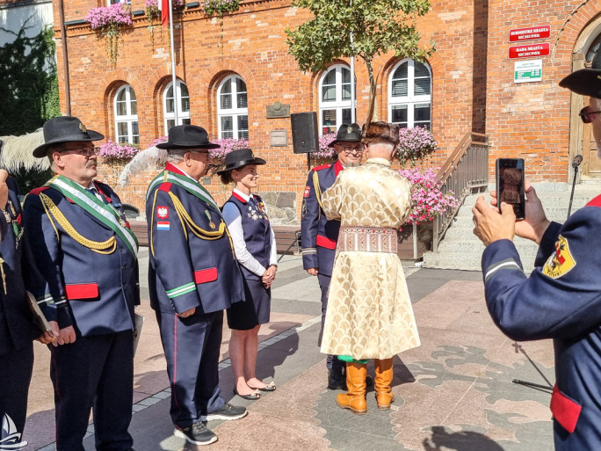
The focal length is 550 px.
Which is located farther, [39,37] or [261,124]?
[39,37]

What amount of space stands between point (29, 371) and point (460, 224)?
8.55 m

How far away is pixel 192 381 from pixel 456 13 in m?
10.9

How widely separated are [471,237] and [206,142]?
23.1 feet

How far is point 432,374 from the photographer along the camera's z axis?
4.49 metres

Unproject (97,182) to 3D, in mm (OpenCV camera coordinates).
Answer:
(-1241, -264, 3449)

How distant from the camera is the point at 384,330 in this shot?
3.76 m

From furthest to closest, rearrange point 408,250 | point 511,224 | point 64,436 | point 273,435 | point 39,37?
1. point 39,37
2. point 408,250
3. point 273,435
4. point 64,436
5. point 511,224

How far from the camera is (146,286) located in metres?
9.13

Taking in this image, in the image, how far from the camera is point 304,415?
3.85m

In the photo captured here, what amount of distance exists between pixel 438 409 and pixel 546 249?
97.7 inches

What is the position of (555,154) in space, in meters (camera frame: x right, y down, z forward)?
(5.06, -1.41, 10.56)

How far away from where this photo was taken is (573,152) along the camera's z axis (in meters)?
10.4

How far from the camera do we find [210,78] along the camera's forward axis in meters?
15.1

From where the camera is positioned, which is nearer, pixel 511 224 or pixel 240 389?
pixel 511 224

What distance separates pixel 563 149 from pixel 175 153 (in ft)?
29.8

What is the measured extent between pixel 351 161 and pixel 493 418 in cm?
233

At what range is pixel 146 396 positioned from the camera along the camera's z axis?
4333mm

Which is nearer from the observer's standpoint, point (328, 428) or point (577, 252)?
point (577, 252)

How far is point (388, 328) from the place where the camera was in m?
3.77

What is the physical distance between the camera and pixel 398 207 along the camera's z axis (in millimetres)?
3724

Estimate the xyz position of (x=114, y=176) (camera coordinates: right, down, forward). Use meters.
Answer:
(-5.55, -1.47, 16.84)

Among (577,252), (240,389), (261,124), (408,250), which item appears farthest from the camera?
(261,124)
